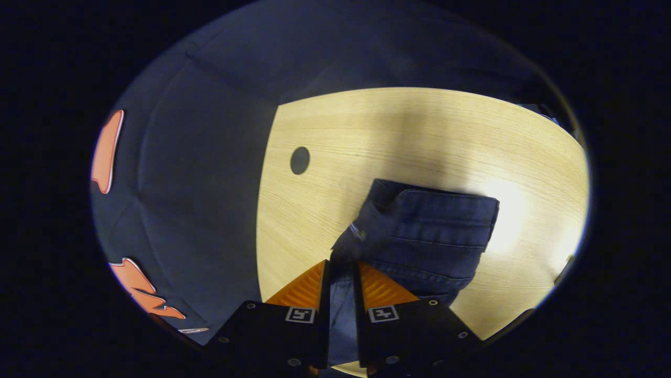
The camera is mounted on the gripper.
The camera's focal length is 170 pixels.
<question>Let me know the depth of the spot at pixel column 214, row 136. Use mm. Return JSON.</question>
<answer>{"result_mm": 259}</answer>
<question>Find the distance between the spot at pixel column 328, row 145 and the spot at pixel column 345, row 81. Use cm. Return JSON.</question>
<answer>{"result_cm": 31.6}</answer>
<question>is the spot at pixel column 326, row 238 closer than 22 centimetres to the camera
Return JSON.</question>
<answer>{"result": false}</answer>
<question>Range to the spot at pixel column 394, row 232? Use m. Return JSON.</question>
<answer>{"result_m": 0.184}</answer>
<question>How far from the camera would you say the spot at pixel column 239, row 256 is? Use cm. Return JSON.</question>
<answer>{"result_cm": 39.9}</answer>
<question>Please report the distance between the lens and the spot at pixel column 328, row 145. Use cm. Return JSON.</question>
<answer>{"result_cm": 27.8}</answer>
